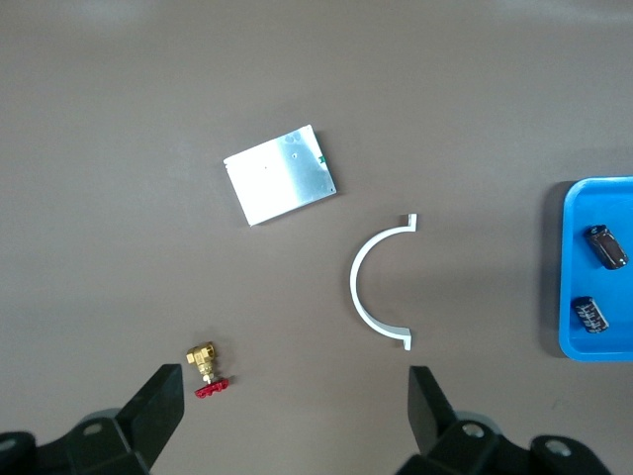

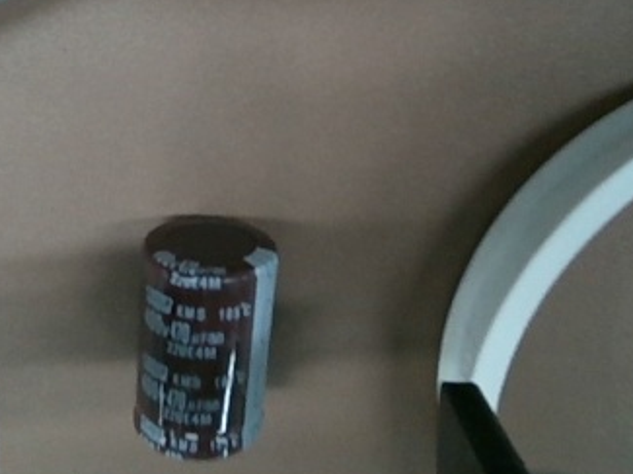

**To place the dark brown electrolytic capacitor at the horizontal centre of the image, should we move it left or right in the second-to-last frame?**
left

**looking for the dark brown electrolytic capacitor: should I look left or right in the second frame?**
left

